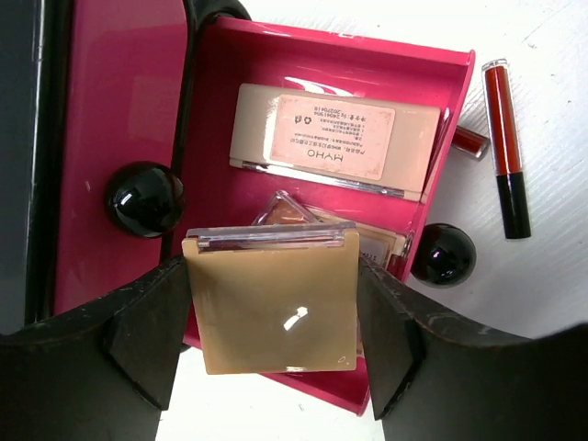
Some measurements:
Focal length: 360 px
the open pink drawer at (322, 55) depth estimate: 0.174 m
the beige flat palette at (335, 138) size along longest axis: 0.105 m
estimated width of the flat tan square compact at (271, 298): 0.063 m
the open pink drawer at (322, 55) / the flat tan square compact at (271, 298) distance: 0.118 m
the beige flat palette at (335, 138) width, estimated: 0.042 m
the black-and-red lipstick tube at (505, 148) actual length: 0.103 m
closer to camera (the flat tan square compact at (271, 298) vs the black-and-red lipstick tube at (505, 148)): The flat tan square compact
